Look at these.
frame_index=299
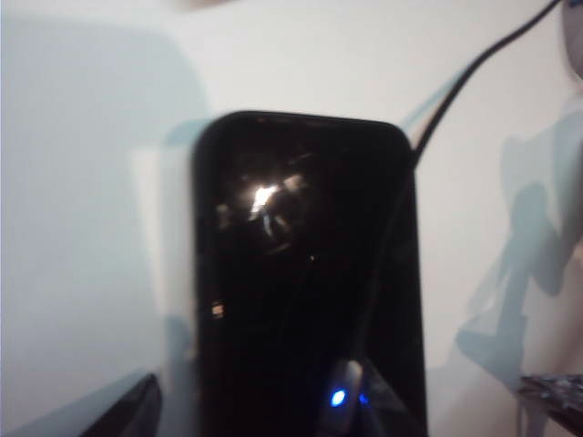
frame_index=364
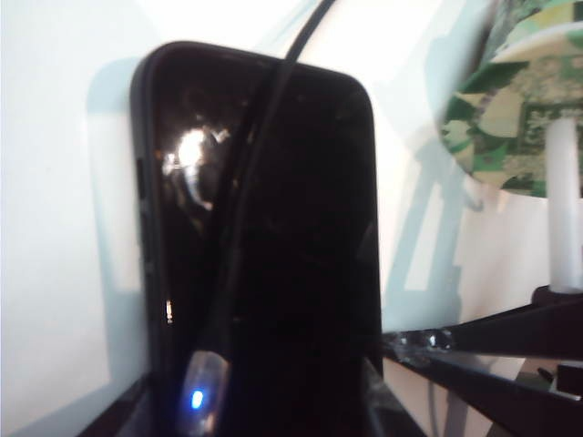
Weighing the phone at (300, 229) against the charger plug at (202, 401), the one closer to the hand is the charger plug.
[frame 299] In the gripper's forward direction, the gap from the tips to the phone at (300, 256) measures 3 centimetres.
